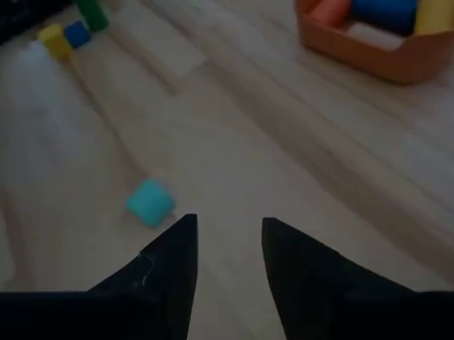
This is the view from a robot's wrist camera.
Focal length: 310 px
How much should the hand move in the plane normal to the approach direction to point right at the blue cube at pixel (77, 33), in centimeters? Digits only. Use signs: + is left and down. (+19.2, -9.0)
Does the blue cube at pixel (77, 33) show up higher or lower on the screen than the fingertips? higher
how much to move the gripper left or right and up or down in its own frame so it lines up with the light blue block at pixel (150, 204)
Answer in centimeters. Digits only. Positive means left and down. (+5.5, +5.7)
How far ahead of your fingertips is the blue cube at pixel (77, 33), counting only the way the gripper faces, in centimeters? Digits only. 38.4
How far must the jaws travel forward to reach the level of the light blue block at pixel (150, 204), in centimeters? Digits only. 13.7
